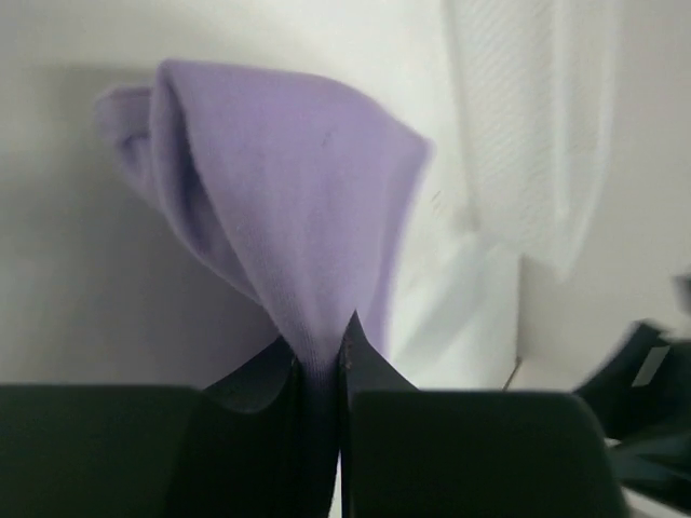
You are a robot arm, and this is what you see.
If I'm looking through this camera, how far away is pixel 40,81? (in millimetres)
Around 151 millimetres.
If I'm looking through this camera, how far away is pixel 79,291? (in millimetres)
Around 170 millimetres.
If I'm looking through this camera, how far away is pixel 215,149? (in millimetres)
Around 145 millimetres.
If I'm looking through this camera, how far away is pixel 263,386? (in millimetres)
Around 78 millimetres.
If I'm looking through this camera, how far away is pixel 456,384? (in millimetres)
Around 536 millimetres.
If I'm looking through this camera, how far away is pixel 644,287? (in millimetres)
Around 634 millimetres.
